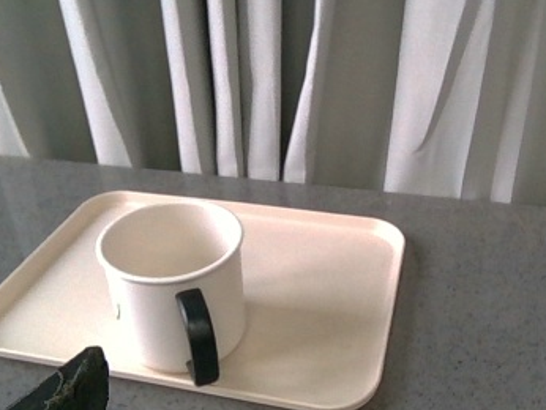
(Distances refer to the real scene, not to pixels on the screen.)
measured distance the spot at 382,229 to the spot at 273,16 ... 21.2 centimeters.
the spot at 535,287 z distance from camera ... 49.3 centimeters.
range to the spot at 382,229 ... 56.0 centimeters.
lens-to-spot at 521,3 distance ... 49.9 centimeters.
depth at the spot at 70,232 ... 58.5 centimeters.
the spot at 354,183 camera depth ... 65.7 centimeters.
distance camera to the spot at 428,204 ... 61.4 centimeters.
